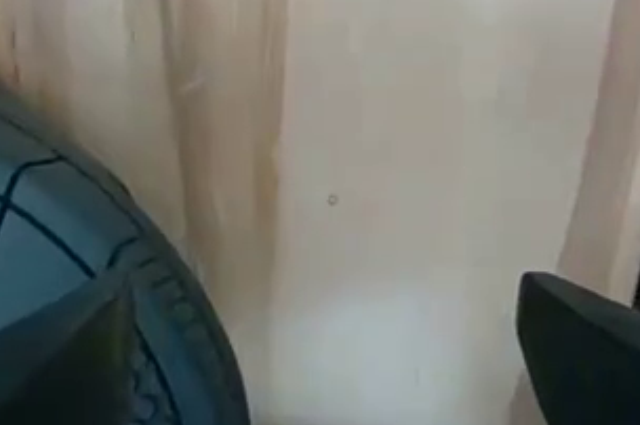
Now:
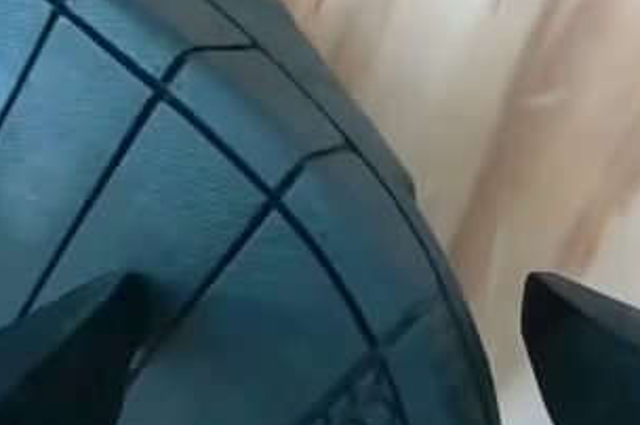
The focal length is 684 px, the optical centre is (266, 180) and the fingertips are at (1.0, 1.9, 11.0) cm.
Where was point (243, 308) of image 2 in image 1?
[5, 286]
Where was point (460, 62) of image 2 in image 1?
[128, 82]
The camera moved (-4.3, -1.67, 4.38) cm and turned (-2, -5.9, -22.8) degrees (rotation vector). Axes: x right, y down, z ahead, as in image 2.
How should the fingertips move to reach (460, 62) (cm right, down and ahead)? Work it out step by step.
In image 1: (128, 82)
Lens distortion: small
Corrected for the turn = (128, 82) rotated by (2, 5.9, 22.8) degrees = (250, 28)
Shift in x = 250 − 460 = -210 px
Pixels from centre = 250 − 266 = -16 px
Depth = (focal length × move right − pixels from centre × move ahead) / shift = (684 × (-4.3) − (-16) × 4.38) / (-210) = (-2941.2 − (-70.08)) / (-210) = -2871.12 / (-210) = 13.7 cm
Right of the camera = (x − centre x) × depth / focal length = (460 − 266) × 13.7 / 684 = 3.9 cm
Down from the camera = (y − centre y) × depth / focal length = (62 − 180) × 13.7 / 684 = -2.4 cm
Offset = (right, down, depth) − fingertips = (3.9, -2.4, 13.7) − (1.0, 1.9, 11.0) = (2.9, -4.3, 2.7) cm
Is that point where the fingertips would close? no
